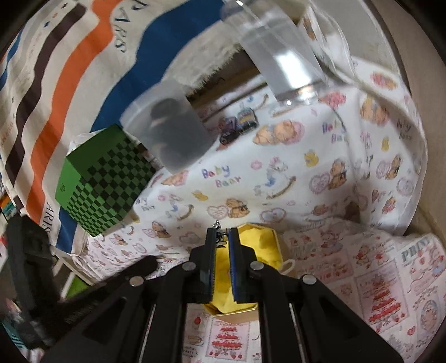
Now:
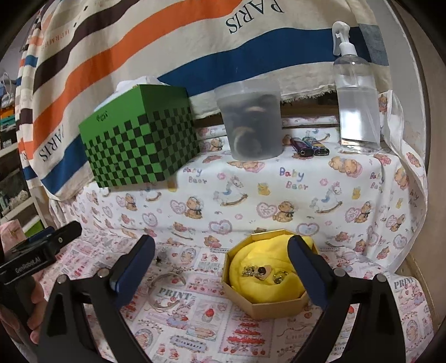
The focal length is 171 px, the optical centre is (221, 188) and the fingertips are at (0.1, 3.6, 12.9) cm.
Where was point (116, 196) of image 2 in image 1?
[109, 238]
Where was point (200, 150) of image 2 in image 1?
[155, 170]
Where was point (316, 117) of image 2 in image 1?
[244, 83]
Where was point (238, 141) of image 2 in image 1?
[161, 159]
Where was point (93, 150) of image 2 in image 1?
[73, 213]
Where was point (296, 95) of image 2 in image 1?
[203, 76]
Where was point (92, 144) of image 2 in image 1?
[70, 209]
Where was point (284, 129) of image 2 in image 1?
[215, 113]
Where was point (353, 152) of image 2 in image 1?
[289, 109]
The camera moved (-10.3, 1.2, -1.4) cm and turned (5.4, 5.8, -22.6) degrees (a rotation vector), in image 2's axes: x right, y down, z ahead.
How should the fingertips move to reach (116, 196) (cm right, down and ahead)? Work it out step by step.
In image 1: (109, 238)
Lens distortion: too large to triangulate
Depth by eye ≈ 28.9 cm
Right of the camera ≈ -20.7 cm
Down from the camera ≈ 1.6 cm
From the fingertips = (right, down, depth) - fingertips = (-20.7, 1.6, 28.9) - (0.1, 3.6, 12.9) = (-20.8, -2.0, 16.0) cm
Between the fingers? no
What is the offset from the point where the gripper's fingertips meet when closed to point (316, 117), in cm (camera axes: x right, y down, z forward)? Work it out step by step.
In image 1: (244, 83)
Lens distortion: too large to triangulate
Depth by eye ≈ 25.4 cm
Right of the camera ≈ 16.9 cm
Down from the camera ≈ -12.7 cm
From the fingertips = (right, down, depth) - fingertips = (16.9, -12.7, 25.4) - (0.1, 3.6, 12.9) = (16.8, -16.3, 12.5) cm
Between the fingers? no
